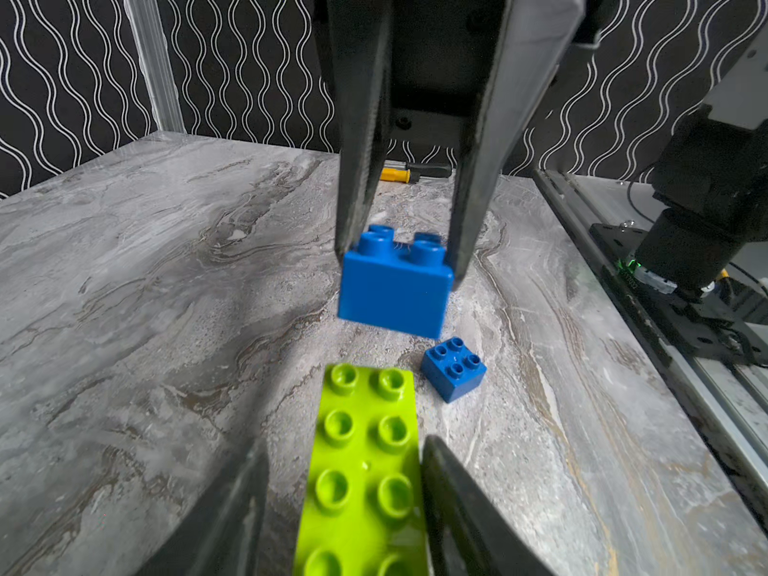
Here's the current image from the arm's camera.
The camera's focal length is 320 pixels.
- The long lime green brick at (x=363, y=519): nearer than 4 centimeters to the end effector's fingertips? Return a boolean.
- true
